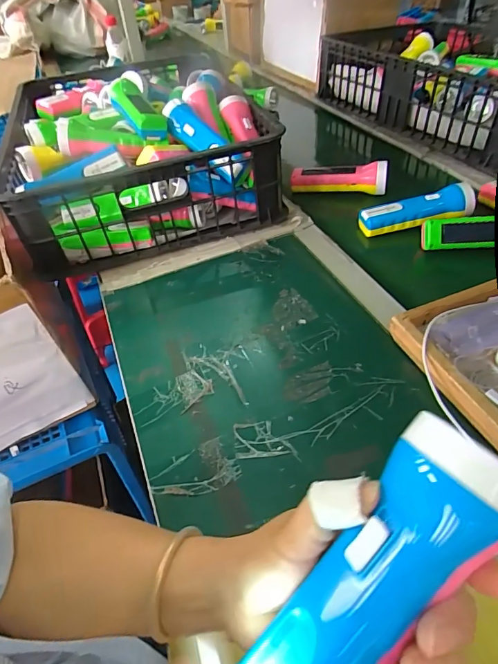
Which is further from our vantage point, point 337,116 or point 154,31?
point 154,31

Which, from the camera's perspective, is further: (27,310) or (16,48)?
(16,48)

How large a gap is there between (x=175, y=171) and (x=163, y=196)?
68mm

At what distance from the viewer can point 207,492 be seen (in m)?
0.37

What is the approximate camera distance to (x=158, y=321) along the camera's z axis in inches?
20.97

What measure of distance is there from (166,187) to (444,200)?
16.07 inches

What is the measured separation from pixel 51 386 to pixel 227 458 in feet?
1.11

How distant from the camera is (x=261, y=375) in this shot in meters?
0.45

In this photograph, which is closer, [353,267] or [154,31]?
[353,267]

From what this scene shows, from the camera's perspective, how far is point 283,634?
0.596ft

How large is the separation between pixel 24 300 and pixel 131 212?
0.18m

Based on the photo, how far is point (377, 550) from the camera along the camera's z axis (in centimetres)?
16.3

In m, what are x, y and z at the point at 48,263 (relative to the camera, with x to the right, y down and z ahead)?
(-0.287, -0.098, 0.593)

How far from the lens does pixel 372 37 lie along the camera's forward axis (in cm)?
104.2

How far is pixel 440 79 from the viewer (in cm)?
74.4

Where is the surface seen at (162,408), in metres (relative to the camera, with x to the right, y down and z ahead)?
(-0.091, 0.080, 0.434)

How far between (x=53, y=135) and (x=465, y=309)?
0.66 meters

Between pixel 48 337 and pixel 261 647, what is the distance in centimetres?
47.9

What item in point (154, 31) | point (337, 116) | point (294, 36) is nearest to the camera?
point (337, 116)

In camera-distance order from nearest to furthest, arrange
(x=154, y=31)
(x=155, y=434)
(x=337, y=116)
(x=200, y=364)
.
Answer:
(x=155, y=434) → (x=200, y=364) → (x=337, y=116) → (x=154, y=31)

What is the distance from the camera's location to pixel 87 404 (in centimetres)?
65.4

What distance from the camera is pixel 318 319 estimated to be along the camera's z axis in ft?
1.65

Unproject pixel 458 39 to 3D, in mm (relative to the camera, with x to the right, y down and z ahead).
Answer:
(538, -752, 1068)
